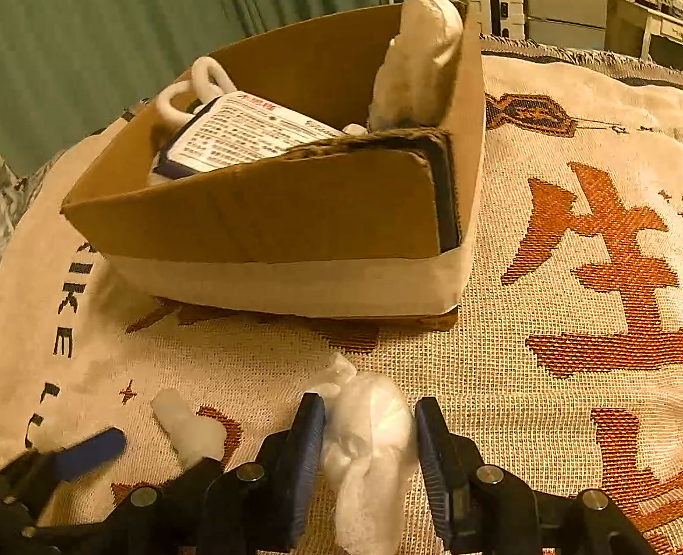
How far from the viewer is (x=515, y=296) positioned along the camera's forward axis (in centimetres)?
17.2

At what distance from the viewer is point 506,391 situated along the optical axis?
0.15 m

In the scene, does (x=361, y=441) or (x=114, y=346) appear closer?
(x=361, y=441)

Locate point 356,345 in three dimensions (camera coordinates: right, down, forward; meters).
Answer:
(0.007, 0.034, 0.180)

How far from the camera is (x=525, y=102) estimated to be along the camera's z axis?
0.888 feet

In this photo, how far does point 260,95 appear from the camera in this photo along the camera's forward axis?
0.911 ft

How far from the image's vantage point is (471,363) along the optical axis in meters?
0.16

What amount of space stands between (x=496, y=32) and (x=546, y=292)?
1.58 metres

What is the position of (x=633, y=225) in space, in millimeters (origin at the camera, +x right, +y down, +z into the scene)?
(191, -40, 178)

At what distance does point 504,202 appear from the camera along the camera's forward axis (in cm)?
21.0

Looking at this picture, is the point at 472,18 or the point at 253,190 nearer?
the point at 253,190

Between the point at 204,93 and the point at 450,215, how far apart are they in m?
0.19

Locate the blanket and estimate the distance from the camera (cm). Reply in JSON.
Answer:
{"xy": [631, 386], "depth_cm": 12.9}

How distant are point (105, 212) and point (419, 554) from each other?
8.16 inches

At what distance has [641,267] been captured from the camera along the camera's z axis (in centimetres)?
16.1

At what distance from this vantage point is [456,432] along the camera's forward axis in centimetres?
14.3

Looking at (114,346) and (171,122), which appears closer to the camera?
(171,122)

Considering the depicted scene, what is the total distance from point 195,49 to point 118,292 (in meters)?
1.57
